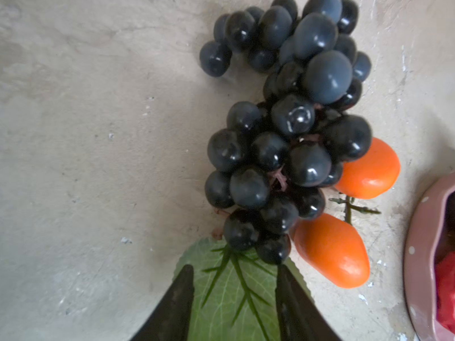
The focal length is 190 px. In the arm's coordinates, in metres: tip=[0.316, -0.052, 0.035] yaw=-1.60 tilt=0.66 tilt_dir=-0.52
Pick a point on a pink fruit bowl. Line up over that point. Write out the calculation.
Pink fruit bowl: pixel (428, 217)
Spot straight below the gripper: (218, 260)
Gap right in the picture ≈ 0.185 m
Gap up in the picture ≈ 0.018 m
Picture right, in the arm's axes = (cos(yaw), sin(yaw)) = (cos(-1.60), sin(-1.60)) = (-0.029, -1.000)
Picture up, in the arm's axes = (-sin(yaw), cos(yaw)) = (1.000, -0.029)
Move = gap right × picture right + gap up × picture up = 0.185 × (-0.029, -1.000) + 0.018 × (1.000, -0.029) = (0.013, -0.186) m
Goal = tip + move = (0.316, -0.052) + (0.013, -0.186) = (0.329, -0.238) m
Distance to move = √(0.013² + (-0.186)²) = 0.186 m
Lined up already (within 0.02 m)? 0.186 ≥ 0.02, so no
